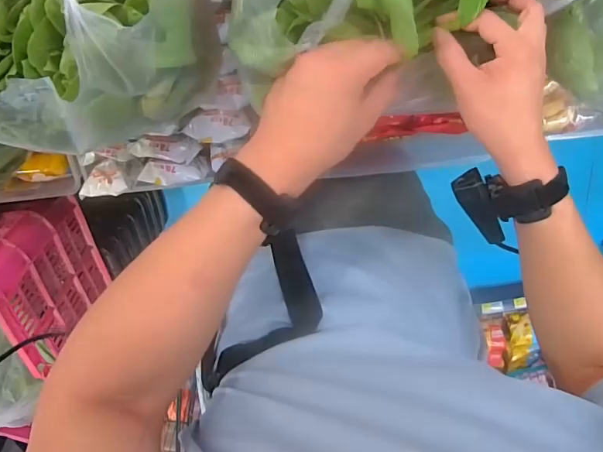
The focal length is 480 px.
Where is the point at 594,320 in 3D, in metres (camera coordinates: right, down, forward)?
(0.250, 0.094, 0.358)

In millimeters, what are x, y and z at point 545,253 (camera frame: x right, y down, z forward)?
(206, 29, 372)

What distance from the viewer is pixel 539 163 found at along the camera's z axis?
356 millimetres

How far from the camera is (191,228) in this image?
1.168ft

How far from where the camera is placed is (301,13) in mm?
380

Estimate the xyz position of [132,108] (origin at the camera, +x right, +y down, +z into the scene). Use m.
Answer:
(-0.153, -0.098, 0.398)

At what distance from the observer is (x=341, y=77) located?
1.139ft

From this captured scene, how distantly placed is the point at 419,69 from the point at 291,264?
0.238 m

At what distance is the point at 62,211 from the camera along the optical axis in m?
0.805

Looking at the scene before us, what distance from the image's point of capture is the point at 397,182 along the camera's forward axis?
62.1cm

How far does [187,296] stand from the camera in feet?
1.135

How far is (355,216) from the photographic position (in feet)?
1.984

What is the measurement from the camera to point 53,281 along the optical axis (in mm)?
746

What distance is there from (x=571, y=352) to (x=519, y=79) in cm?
25.0
